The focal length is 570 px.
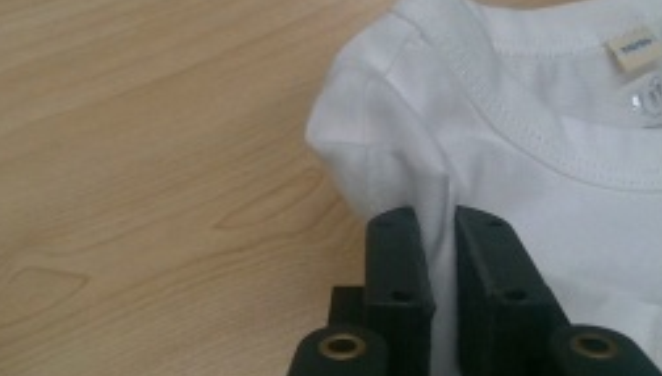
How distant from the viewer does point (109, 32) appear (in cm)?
21.7

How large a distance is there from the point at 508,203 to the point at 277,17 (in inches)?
4.54

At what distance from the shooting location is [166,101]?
0.20 metres

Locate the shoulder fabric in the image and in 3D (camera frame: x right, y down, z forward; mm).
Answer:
(384, 145), at (12, -9, 124)

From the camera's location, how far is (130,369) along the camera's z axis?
15.0 cm

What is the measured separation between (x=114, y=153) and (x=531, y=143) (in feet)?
0.42

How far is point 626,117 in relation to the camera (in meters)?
0.17

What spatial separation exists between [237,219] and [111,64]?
8.1 centimetres

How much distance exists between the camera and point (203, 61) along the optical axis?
20.8cm

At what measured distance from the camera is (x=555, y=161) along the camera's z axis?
163 mm

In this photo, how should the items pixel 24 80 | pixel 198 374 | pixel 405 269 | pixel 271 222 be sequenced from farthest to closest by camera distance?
pixel 24 80 > pixel 271 222 > pixel 198 374 > pixel 405 269

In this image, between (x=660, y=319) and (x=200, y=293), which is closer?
(x=660, y=319)

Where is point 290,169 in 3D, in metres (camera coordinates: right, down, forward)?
(-0.012, -0.006, 0.181)

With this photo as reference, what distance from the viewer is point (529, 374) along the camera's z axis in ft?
0.25

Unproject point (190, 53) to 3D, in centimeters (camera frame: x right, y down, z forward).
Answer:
(-4.9, -4.7, 21.0)

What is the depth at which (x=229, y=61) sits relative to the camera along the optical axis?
20.7 centimetres

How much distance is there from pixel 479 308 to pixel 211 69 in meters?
0.15

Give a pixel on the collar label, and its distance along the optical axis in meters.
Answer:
(637,51), 0.179 meters

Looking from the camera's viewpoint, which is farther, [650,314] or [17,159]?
[17,159]
